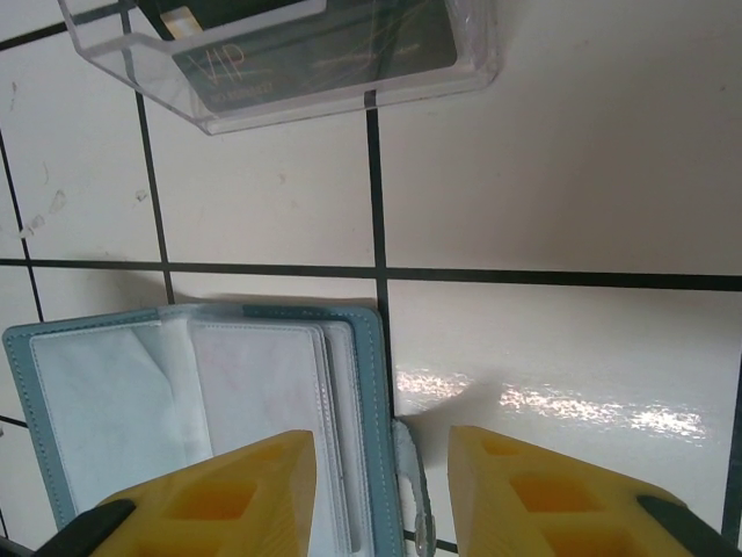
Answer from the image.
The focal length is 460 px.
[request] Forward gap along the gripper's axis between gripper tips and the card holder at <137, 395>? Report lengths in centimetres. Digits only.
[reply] 8.0
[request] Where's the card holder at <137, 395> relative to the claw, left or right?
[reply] left
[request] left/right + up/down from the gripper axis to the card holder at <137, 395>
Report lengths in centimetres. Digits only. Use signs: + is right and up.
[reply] -9.9, -5.4
